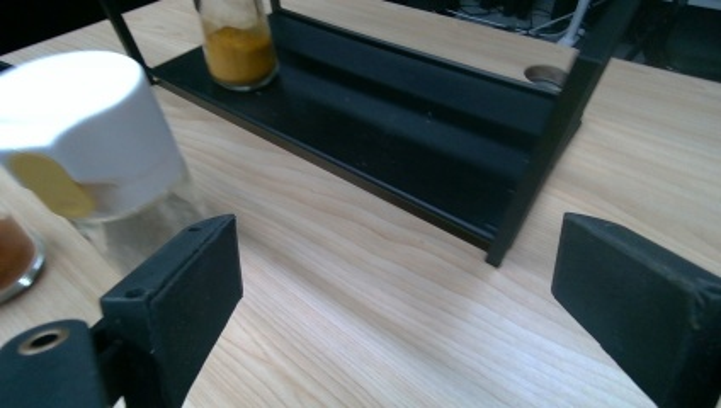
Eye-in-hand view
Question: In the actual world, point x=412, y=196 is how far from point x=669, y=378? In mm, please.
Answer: About 203 mm

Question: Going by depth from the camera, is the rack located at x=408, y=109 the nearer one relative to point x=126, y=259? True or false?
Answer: False

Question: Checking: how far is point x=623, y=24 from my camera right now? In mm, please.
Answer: About 160 mm

